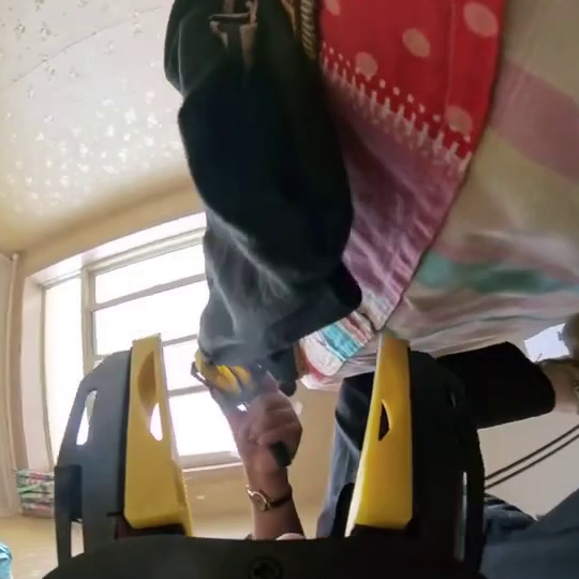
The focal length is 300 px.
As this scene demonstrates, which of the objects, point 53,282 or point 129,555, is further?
point 53,282

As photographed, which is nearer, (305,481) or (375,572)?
(375,572)

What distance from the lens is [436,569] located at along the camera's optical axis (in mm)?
36

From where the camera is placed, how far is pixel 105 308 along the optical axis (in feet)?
8.003

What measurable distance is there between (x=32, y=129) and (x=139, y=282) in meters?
1.548

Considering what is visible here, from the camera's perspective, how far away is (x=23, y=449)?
175.9 cm

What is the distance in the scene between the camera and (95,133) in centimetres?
169.7

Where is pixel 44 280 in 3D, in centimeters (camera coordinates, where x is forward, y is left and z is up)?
(252.7, 254.7, 20.4)

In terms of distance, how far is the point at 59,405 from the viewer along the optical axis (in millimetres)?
2190

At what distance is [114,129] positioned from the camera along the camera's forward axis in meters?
1.714

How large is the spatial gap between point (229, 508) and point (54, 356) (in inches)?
88.27

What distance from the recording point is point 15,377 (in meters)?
1.954

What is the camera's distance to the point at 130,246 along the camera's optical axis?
2501 millimetres

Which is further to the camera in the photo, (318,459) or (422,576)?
(318,459)

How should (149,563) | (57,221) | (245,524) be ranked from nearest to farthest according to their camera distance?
(149,563) → (245,524) → (57,221)

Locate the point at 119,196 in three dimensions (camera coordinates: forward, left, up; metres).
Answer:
(2.322, 1.442, 0.854)

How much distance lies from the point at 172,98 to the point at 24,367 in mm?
2650

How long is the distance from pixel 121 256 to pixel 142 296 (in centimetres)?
47.2

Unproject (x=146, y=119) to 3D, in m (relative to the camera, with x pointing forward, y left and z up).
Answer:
(1.727, 0.913, 1.169)

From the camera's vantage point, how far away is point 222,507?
5.450ft

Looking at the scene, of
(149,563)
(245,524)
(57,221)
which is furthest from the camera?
(57,221)

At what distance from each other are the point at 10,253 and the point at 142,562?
12.332ft

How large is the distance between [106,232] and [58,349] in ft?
4.097
